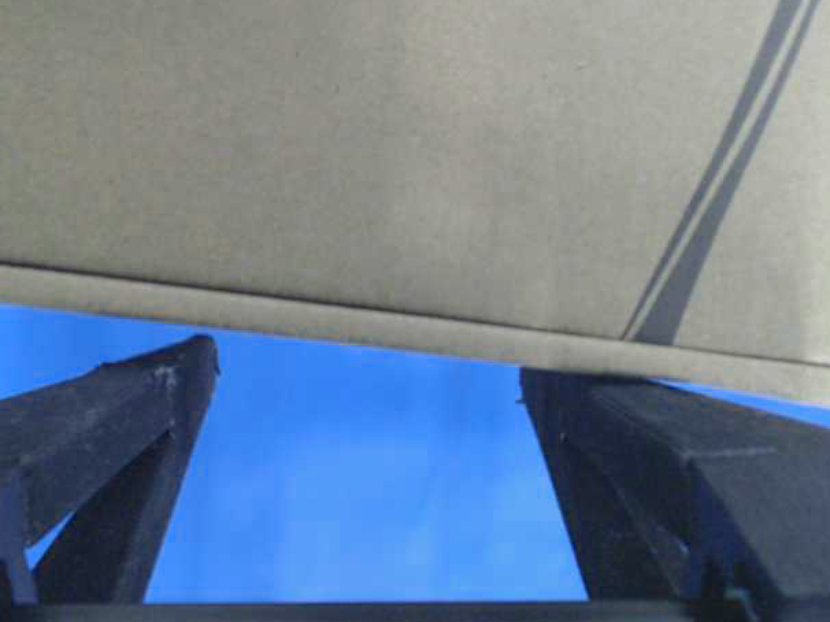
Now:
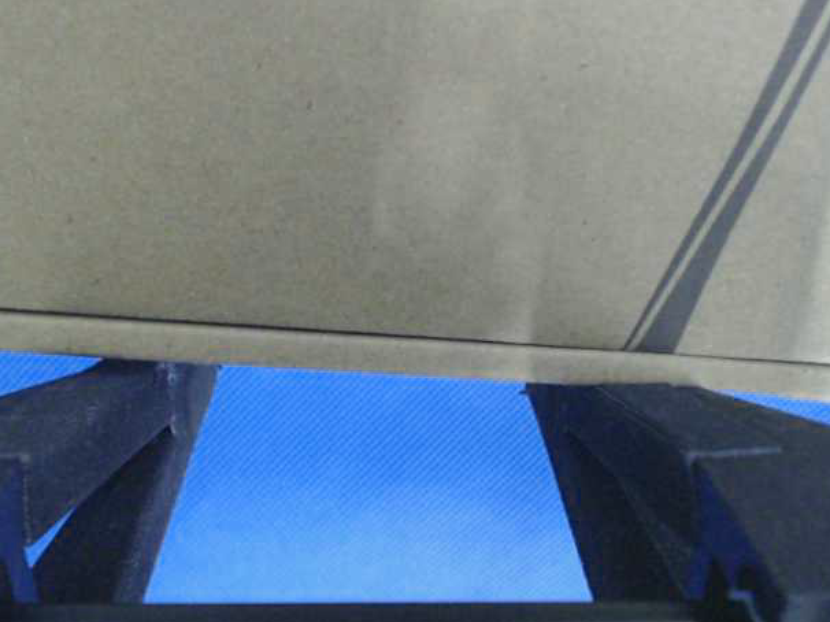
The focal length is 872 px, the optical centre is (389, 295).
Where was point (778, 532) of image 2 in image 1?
on the gripper
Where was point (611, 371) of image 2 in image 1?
moved
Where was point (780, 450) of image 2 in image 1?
on the gripper
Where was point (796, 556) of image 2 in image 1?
on the gripper
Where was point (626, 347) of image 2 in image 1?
moved
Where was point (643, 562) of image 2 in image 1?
on the gripper
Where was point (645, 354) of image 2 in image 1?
moved
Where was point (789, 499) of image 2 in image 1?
on the gripper
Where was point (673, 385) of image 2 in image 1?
moved
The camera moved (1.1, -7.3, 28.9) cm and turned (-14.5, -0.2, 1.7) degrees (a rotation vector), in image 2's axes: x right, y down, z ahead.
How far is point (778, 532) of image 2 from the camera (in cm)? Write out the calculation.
Match in image 1: it moves with the camera, so can't triangulate
Depth by eye ~ 8.8 cm
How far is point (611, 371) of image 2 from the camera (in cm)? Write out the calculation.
Match in image 1: it moved, so can't triangulate
Depth by eye ~ 12.3 cm
